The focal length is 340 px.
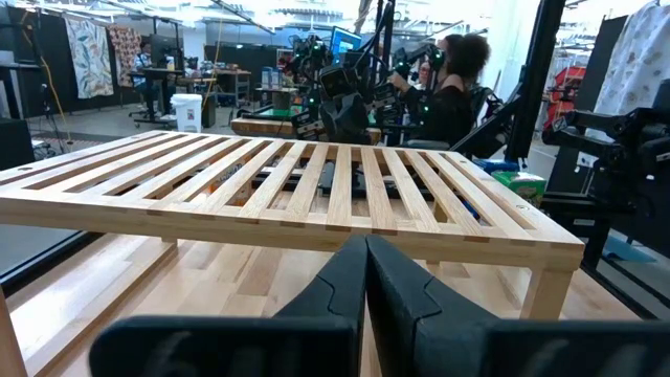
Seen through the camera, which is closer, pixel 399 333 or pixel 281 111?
pixel 399 333

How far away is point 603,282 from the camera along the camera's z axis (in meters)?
0.47

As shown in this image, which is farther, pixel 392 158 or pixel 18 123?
pixel 18 123

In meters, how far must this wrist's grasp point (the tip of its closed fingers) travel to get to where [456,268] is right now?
0.42

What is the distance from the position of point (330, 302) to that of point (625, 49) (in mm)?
3095

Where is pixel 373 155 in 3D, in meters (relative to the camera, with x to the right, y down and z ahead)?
(0.041, -0.040, 0.383)

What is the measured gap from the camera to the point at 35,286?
0.39 meters

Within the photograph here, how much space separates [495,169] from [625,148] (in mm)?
289

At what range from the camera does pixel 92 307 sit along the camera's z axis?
0.36 meters

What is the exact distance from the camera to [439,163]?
370 millimetres

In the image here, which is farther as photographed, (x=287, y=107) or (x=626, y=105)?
(x=626, y=105)

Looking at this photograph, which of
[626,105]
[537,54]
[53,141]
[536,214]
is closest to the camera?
[536,214]

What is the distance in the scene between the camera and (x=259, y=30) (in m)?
4.42

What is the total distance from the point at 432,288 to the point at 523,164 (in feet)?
2.46

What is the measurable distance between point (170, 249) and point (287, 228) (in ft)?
1.14

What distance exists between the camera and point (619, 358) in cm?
3.6

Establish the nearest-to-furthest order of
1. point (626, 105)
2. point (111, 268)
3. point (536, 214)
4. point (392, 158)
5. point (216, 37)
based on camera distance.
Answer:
point (536, 214) → point (392, 158) → point (111, 268) → point (626, 105) → point (216, 37)

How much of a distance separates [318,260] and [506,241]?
31.2 centimetres

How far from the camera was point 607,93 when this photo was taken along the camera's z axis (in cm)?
271.8

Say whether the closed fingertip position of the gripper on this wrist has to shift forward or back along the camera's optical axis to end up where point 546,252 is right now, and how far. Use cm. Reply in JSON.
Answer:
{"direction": "forward", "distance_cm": 9.6}

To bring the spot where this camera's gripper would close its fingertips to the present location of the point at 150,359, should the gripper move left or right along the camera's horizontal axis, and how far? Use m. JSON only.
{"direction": "left", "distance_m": 0.030}

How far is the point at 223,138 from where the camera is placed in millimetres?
414

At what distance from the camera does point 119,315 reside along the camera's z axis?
35.2 centimetres

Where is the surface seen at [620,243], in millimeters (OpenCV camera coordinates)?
(2094, 385, 2480)

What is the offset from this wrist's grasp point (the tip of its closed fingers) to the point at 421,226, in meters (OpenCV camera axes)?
(0.041, 0.003, 0.098)

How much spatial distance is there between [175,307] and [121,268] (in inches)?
4.68

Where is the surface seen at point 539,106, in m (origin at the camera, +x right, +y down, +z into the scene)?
(0.403, -0.169, 0.670)
